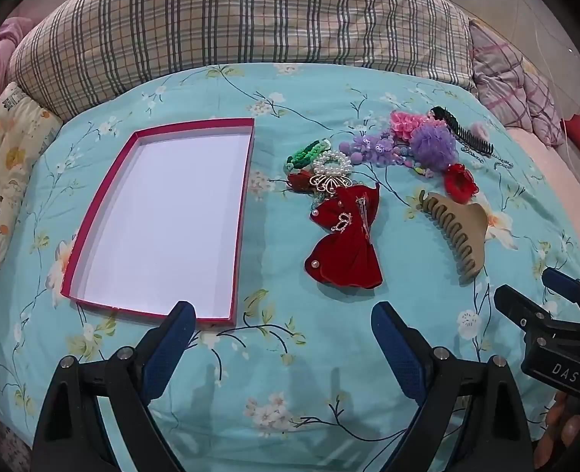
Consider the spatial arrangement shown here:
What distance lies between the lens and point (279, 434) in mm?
136

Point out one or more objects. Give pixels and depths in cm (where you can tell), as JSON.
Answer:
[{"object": "shallow red-rimmed box", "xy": [233, 233]}, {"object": "cartoon-print pillow", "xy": [16, 157]}, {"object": "black comb clip", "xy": [462, 132], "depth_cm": 33.1}, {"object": "red scrunchie", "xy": [460, 183], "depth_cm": 25.2}, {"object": "pearl bracelet", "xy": [332, 162]}, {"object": "plaid pillow", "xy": [237, 31]}]

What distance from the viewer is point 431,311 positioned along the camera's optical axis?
6.88 inches

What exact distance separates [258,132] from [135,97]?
304 millimetres

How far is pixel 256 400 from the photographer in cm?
15.2

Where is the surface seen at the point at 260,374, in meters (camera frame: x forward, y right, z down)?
(0.166, -0.023, 0.111)

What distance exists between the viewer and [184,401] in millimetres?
145

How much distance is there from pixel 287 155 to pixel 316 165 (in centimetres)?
5.4

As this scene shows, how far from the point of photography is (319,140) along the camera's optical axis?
327 mm

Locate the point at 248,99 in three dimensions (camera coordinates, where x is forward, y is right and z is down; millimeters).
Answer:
(369, -73, -247)

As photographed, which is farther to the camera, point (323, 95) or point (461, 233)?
point (323, 95)

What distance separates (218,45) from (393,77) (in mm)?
405

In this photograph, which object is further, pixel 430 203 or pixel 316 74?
pixel 316 74

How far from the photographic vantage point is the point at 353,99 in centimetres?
36.9

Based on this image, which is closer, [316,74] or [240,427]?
[240,427]

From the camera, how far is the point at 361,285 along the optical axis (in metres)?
0.18

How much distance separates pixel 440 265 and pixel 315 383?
0.17 meters

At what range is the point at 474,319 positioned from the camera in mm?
160
